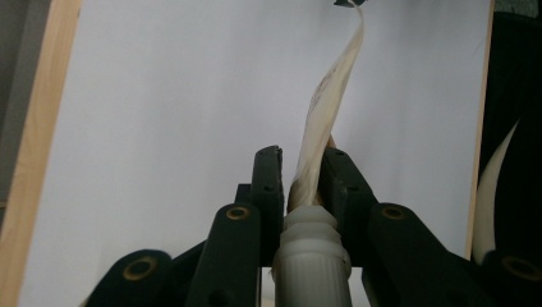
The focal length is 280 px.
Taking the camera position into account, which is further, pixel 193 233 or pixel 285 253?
pixel 193 233

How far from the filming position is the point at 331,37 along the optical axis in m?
0.283

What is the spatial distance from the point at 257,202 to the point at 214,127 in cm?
23.9

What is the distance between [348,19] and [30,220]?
49.2 centimetres

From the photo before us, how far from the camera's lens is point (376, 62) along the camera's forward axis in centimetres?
26.9

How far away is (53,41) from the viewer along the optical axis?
0.408 m

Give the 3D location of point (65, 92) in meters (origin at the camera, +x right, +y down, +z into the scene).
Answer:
(-0.275, -0.081, 0.370)

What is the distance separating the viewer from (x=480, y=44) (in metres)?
0.246

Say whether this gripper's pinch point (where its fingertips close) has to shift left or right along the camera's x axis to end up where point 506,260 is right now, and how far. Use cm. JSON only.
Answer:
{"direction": "right", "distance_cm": 4.2}

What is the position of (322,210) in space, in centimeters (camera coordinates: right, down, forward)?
(1.7, 1.8, 8.6)

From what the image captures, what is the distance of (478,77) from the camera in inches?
9.59

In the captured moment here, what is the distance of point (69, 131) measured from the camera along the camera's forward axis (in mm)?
362

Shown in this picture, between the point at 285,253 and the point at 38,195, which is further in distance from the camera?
the point at 38,195

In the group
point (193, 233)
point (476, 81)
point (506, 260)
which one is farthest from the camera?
point (193, 233)

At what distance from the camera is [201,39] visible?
32.4 cm

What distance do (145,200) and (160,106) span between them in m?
0.112

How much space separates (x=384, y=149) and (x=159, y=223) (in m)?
0.255

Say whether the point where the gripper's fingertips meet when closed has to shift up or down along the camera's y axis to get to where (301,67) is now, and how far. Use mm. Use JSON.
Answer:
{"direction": "up", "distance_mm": 96}

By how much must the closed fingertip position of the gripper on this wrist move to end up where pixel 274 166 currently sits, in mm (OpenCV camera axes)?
(-9, -2, -16)

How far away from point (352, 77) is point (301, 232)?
0.761 ft

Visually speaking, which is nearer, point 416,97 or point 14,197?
point 416,97

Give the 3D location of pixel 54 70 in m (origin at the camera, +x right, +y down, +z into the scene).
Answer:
(-0.316, -0.120, 0.402)

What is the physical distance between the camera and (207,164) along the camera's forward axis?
0.306m

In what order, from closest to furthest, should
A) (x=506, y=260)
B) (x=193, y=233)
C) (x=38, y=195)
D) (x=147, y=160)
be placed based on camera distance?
(x=506, y=260), (x=193, y=233), (x=147, y=160), (x=38, y=195)

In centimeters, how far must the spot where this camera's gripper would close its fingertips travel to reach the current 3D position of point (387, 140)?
17.9

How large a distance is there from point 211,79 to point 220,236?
27.5 cm

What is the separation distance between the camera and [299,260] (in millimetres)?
69
